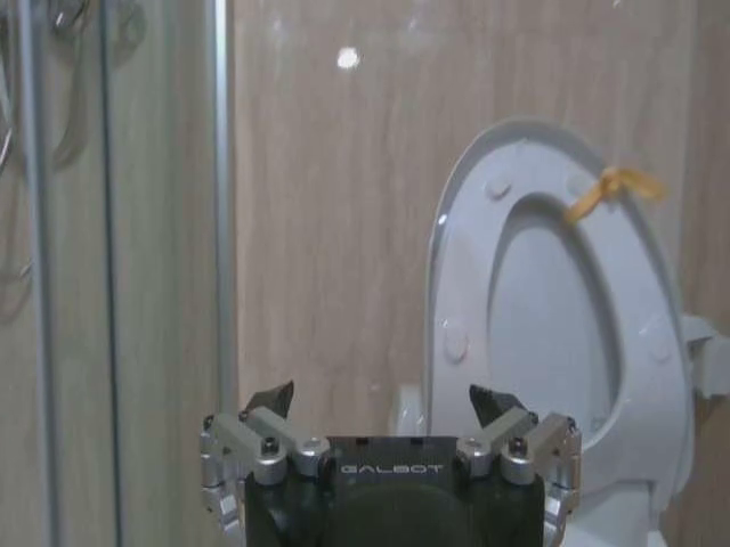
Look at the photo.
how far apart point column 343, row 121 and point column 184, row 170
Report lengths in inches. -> 14.1 in
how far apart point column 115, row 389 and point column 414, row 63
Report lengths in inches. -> 29.2 in
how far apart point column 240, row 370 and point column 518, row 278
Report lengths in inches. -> 25.0 in
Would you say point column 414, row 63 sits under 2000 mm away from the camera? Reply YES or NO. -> YES
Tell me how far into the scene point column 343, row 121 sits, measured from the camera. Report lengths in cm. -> 83.5 cm
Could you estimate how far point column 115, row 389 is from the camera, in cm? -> 53.1 cm
